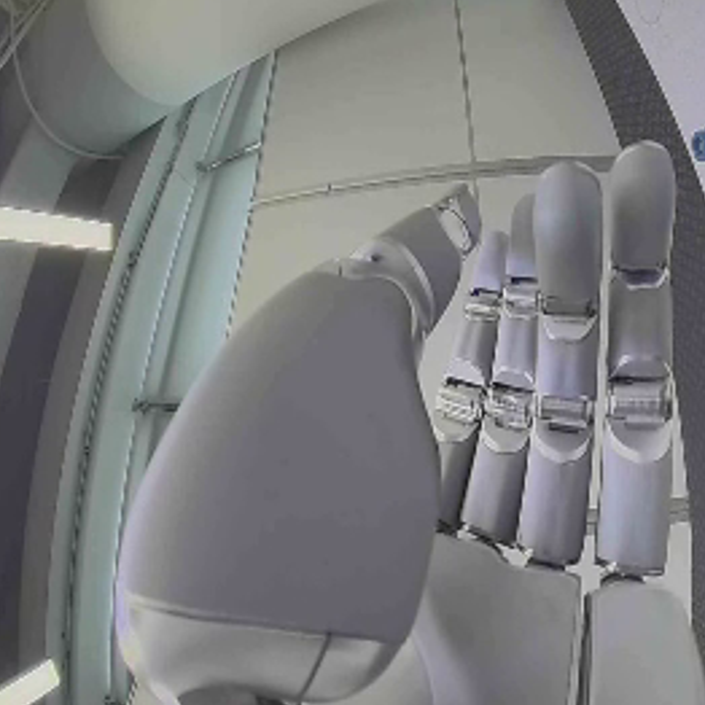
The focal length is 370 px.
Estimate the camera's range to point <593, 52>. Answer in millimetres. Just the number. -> 318
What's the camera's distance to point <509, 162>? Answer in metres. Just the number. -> 1.141
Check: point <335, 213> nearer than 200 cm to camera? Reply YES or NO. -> YES
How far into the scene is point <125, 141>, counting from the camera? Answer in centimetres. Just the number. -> 179.4
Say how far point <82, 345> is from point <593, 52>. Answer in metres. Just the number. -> 2.129
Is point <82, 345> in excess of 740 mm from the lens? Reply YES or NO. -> YES
